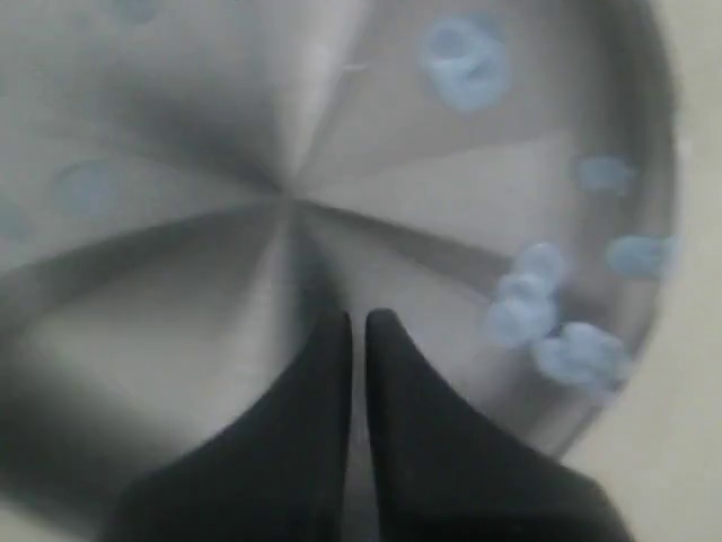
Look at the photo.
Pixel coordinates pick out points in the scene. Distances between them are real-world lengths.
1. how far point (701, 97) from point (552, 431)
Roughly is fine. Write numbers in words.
Eleven centimetres.
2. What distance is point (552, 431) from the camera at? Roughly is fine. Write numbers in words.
Seventeen centimetres.
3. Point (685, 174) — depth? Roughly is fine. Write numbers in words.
Sixteen centimetres.
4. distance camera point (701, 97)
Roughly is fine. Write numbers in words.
Sixteen centimetres.
